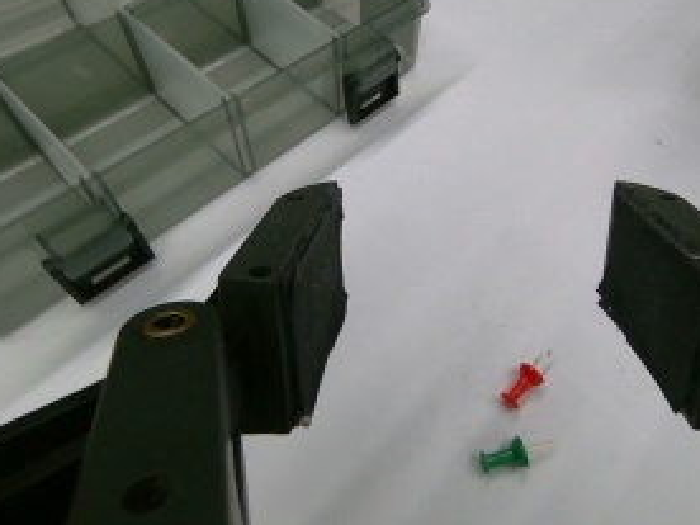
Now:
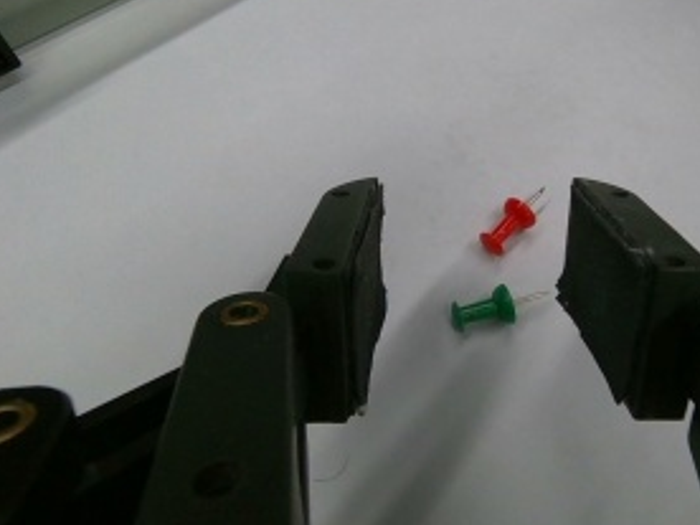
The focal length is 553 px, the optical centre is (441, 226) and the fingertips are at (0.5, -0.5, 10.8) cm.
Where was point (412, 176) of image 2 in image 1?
[445, 336]
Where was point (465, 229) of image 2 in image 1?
[489, 386]
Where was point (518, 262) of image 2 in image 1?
[530, 415]
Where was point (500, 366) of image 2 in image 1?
[517, 501]
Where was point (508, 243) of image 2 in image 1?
[521, 400]
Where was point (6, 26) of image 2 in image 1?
[142, 225]
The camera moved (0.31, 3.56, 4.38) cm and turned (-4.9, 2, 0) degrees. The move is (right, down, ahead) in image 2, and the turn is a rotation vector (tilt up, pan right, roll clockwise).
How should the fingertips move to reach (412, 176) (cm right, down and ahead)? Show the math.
Match in image 1: (445, 336)
Lens distortion: small
Corrected for the turn = (445, 336) rotated by (4.9, -2, 0) degrees = (426, 288)
Disparity in y = 288 − 176 = 112 px
Pixels from centre = 288 − 226 = 62 px
Depth = (focal length × move down − pixels from centre × move ahead) / disparity = (553 × 3.56 − 62 × 4.38) / 112 = (1968.68 − 271.56) / 112 = 1697.12 / 112 = 15.2 cm
Right of the camera = (x − centre x) × depth / focal length = (412 − 441) × 15.2 / 553 = -0.8 cm
Down from the camera = (y − centre y) × depth / focal length = (176 − 226) × 15.2 / 553 = -1.4 cm
Offset = (right, down, depth) − fingertips = (-0.8, -1.4, 15.2) − (0.5, -0.5, 10.8) = (-1.3, -0.9, 4.4) cm
Between the fingers? no
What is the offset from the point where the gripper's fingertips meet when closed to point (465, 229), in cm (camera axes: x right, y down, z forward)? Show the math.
Match in image 1: (489, 386)
Lens distortion: small
Corrected for the turn = (489, 386) rotated by (4.9, -2, 0) degrees = (469, 336)
Disparity in y = 336 − 229 = 107 px
Pixels from centre = 336 − 226 = 110 px
Depth = (focal length × move down − pixels from centre × move ahead) / disparity = (553 × 3.56 − 110 × 4.38) / 107 = (1968.68 − 481.8) / 107 = 1486.88 / 107 = 13.9 cm
Right of the camera = (x − centre x) × depth / focal length = (465 − 441) × 13.9 / 553 = 0.6 cm
Down from the camera = (y − centre y) × depth / focal length = (229 − 226) × 13.9 / 553 = 0.1 cm
Offset = (right, down, depth) − fingertips = (0.6, 0.1, 13.9) − (0.5, -0.5, 10.8) = (0.1, 0.6, 3.1) cm
Between the fingers? no
